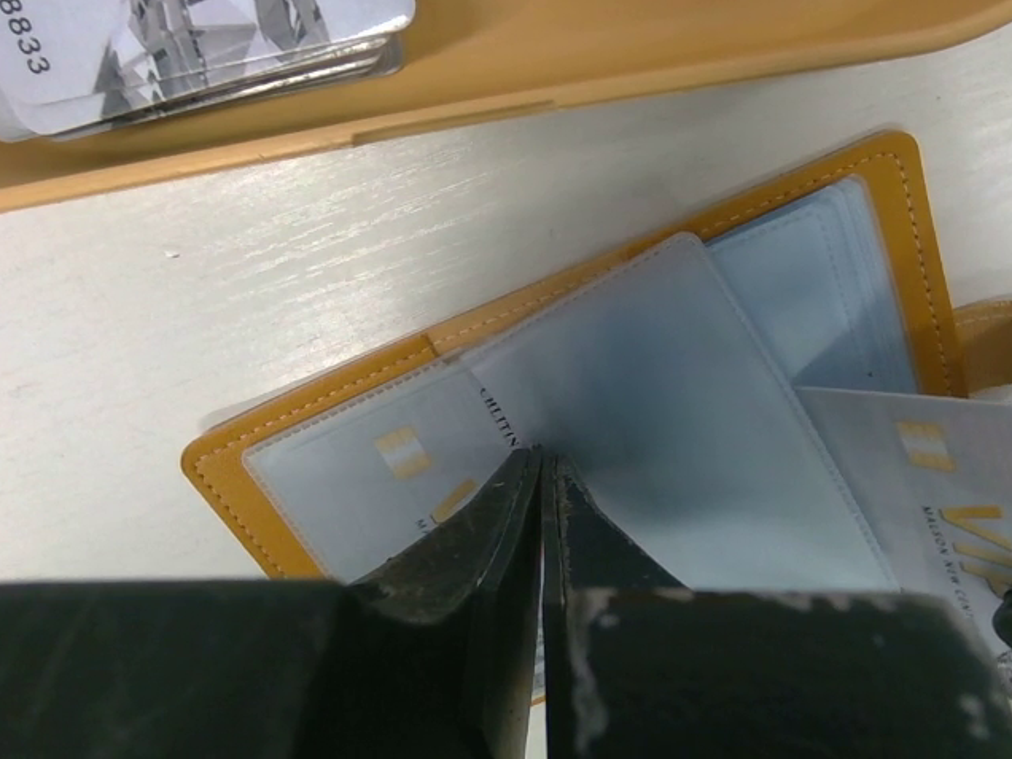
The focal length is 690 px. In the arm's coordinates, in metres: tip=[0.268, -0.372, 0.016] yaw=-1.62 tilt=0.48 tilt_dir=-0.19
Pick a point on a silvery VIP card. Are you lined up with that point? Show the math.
Silvery VIP card: pixel (973, 473)
Going straight down, the gripper lands at: (545, 449)
Offset right in the picture ≈ 0.073 m
Offset up in the picture ≈ 0.013 m, after correcting for the viewing angle (in raw pixels, the point is below the landing spot)
Picture right, in the arm's axes = (cos(yaw), sin(yaw)) = (cos(-1.62), sin(-1.62)) = (-0.049, -0.999)
Picture up, in the arm's axes = (-sin(yaw), cos(yaw)) = (0.999, -0.049)
Move = offset right * picture right + offset up * picture up = 0.073 * (-0.049, -0.999) + 0.013 * (0.999, -0.049) = (0.009, -0.074) m
Goal = tip + move = (0.268, -0.372) + (0.009, -0.074) = (0.277, -0.446) m
Distance to move = sqrt(0.009^2 + (-0.074)^2) = 0.075 m
Lined up (within 0.02 m)? 0.075 >= 0.02, so no
